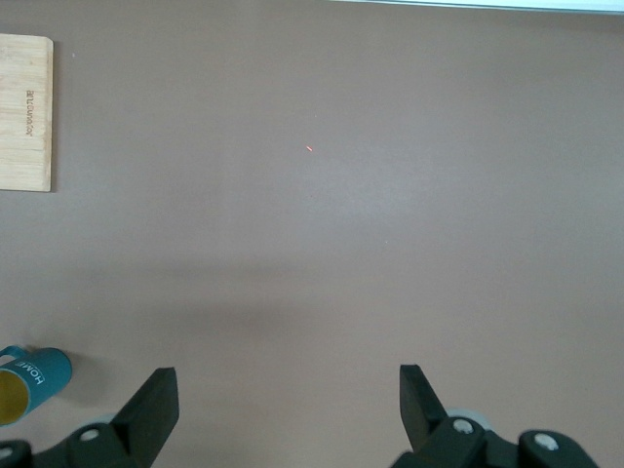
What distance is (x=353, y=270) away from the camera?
615 mm

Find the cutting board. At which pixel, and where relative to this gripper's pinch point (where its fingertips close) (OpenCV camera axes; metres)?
(24, 111), offset (-0.438, -0.252, 0.415)

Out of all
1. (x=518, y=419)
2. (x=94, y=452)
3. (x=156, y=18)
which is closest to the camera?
(x=94, y=452)

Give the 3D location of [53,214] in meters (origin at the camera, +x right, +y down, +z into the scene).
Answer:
(-0.422, -0.035, 0.604)

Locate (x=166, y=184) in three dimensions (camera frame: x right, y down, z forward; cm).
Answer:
(-23.8, -8.2, 60.5)

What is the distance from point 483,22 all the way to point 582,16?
0.524 ft

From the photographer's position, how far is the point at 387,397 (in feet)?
2.05

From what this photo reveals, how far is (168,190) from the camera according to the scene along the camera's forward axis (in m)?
0.60

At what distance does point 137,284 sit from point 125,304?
4.0 cm

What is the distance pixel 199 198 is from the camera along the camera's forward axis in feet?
1.99

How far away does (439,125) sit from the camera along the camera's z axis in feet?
1.99

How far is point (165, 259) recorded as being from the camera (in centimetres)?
61.0

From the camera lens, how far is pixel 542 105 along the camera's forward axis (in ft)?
1.99

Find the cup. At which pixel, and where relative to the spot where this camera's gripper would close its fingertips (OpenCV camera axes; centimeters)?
(24,383), offset (-39.2, 14.7, 35.7)

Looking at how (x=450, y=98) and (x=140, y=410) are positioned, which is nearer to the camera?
(x=140, y=410)

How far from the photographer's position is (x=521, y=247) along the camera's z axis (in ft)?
2.03

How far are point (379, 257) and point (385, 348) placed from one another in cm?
15.1

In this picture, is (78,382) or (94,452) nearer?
(94,452)

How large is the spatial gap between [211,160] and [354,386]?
438 mm
